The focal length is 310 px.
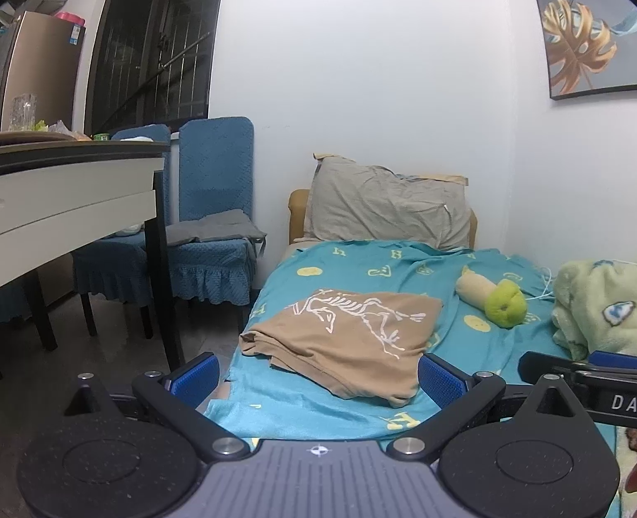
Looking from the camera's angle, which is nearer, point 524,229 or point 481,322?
point 481,322

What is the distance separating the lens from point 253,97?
1.288 metres

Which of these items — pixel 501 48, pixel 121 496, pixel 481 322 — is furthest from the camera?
pixel 501 48

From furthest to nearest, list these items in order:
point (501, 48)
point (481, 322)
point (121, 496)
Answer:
point (501, 48), point (481, 322), point (121, 496)

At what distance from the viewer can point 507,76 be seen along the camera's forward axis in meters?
1.146

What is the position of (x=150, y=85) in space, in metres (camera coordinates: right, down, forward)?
(-0.945, -1.001, 1.357)

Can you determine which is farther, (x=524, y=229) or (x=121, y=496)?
(x=524, y=229)

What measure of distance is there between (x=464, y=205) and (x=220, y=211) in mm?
1090

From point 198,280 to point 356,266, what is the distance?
58.2 centimetres

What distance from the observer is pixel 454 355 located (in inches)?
18.82

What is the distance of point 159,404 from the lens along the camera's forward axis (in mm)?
72

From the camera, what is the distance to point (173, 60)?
1291 mm

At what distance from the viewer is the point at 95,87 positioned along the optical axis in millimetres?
1364

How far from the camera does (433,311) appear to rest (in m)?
0.515

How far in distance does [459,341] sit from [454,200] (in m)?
0.845

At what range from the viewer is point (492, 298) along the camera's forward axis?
62.1cm

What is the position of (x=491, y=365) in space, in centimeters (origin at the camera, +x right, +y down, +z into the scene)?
(29.2, 17.4, 43.7)

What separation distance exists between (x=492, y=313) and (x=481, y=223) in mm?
903

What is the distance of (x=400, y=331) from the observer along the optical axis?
1.563ft

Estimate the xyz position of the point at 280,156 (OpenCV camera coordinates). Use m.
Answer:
(-0.172, -0.470, 1.354)

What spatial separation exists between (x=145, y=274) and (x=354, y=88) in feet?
3.881

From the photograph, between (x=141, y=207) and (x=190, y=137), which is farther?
(x=190, y=137)

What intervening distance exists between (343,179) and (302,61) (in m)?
0.635
